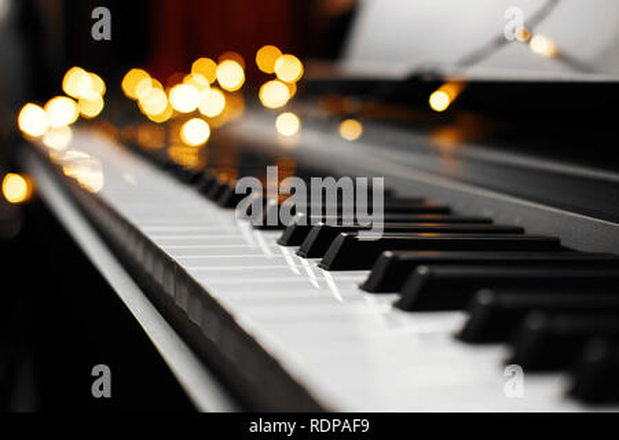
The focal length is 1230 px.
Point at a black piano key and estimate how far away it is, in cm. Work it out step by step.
Pixel: (370, 249)
Opposite edges: (326, 252), (557, 241)
Span in the image = √((557 - 326)² + (252 - 241)²) = 231 px
Physical span ≈ 8.0 cm
Depth = focal length · physical span / span in the image = 1230 · 8.0 / 231 = 42.6 cm
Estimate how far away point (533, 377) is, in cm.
31.0
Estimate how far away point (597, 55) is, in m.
0.498
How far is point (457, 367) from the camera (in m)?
0.316
